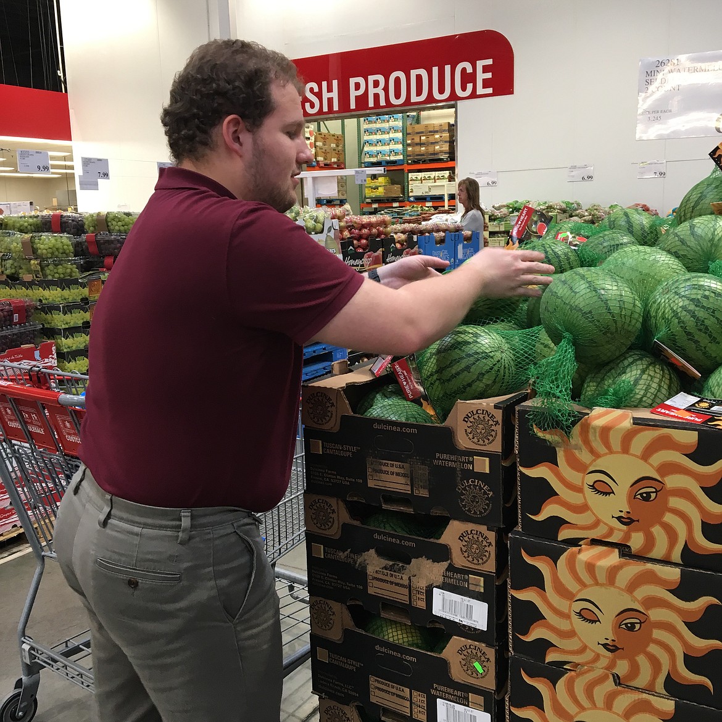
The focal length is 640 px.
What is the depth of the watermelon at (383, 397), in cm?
154.6
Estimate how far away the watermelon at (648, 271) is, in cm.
149.3
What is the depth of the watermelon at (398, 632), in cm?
146.4
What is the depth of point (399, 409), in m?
1.457
